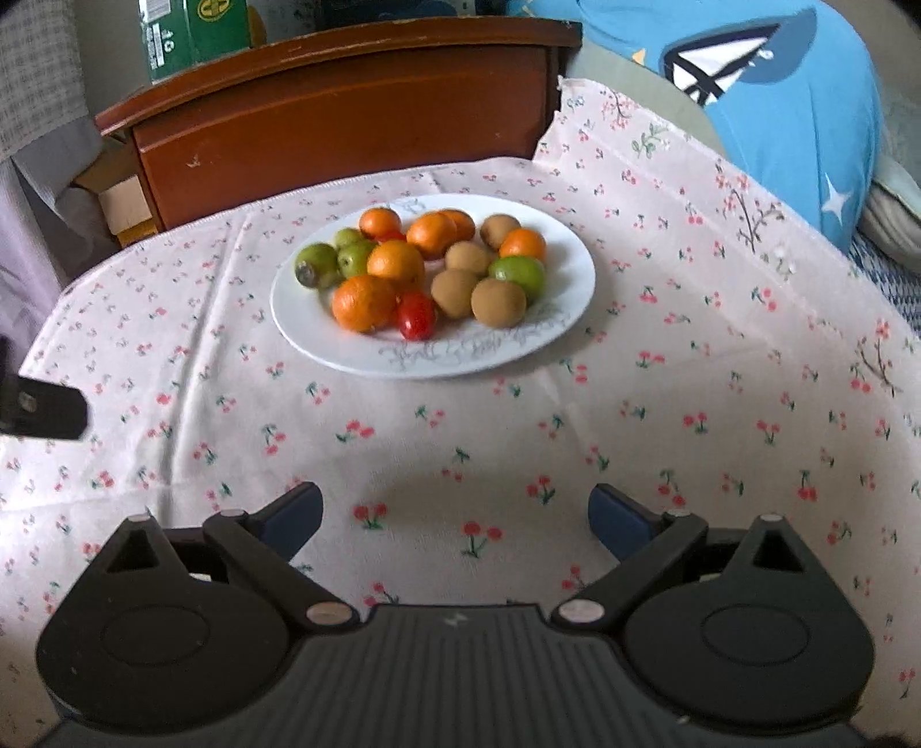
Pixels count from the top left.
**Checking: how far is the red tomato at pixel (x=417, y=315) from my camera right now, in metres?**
I'd estimate 0.216 m.

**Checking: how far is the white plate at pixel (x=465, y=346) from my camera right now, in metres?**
I'd estimate 0.211 m.

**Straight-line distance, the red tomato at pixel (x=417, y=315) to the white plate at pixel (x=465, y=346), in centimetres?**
About 3.0 cm, straight-line.

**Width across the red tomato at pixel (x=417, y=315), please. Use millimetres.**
Close to 21 mm.

